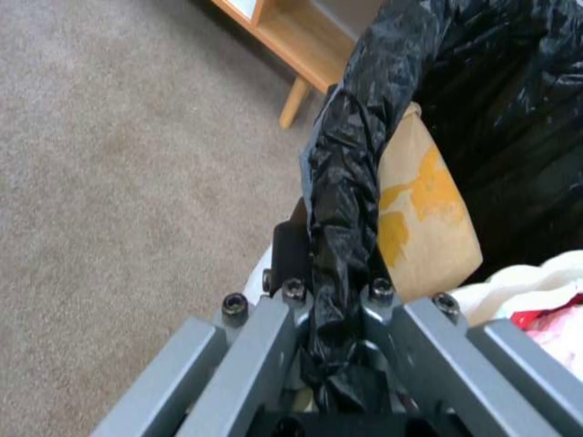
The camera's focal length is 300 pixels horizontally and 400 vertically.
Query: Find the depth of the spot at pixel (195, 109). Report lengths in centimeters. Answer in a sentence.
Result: The distance from the camera to the spot at pixel (195, 109) comes out to 70.3 cm.
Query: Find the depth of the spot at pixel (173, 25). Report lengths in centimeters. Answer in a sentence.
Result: The distance from the camera to the spot at pixel (173, 25) comes out to 79.8 cm.
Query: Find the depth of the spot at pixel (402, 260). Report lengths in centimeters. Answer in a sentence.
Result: The distance from the camera to the spot at pixel (402, 260) comes out to 13.3 cm.
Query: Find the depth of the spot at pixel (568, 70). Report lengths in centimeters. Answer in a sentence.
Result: The distance from the camera to the spot at pixel (568, 70) comes out to 15.9 cm.
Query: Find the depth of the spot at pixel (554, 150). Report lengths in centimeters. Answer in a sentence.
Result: The distance from the camera to the spot at pixel (554, 150) comes out to 17.7 cm.
